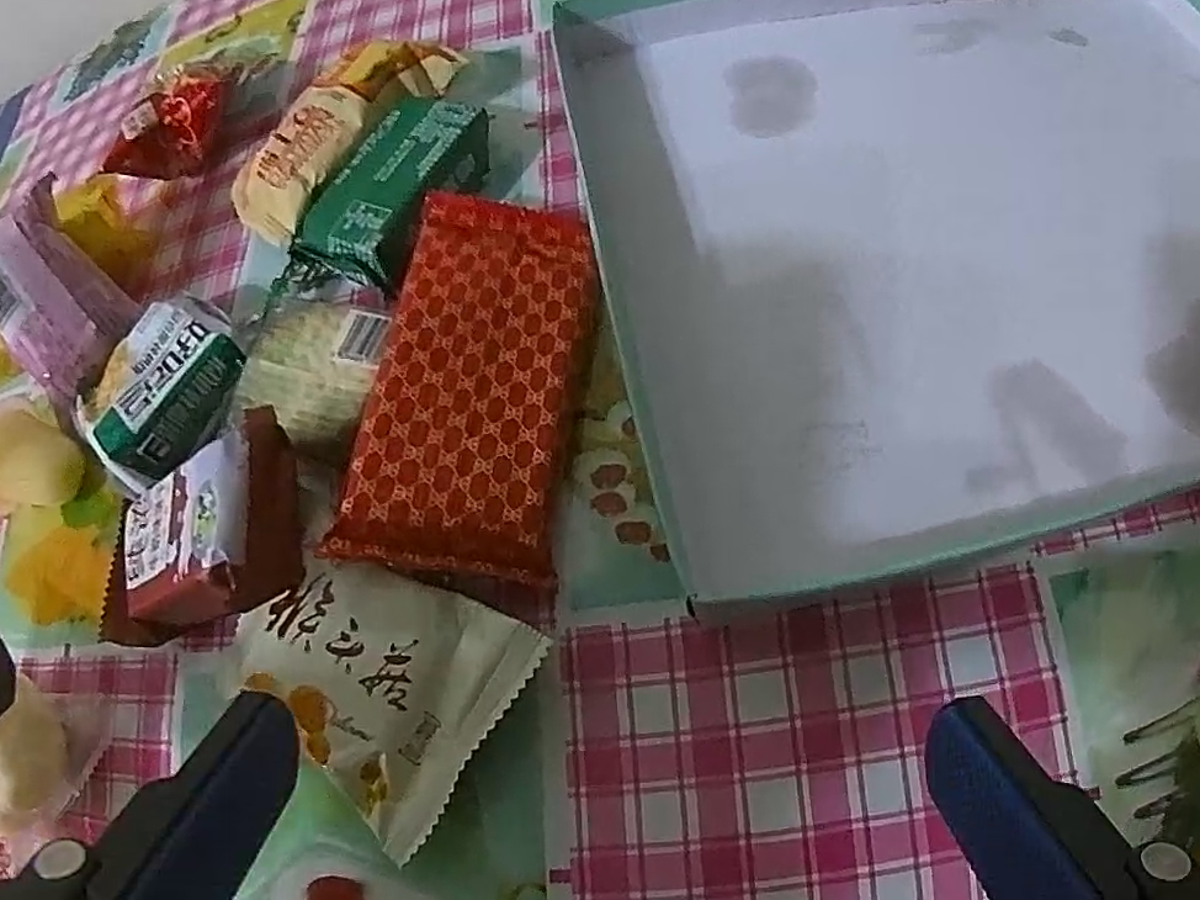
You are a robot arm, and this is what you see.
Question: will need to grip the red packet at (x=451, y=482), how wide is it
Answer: 5.4 centimeters

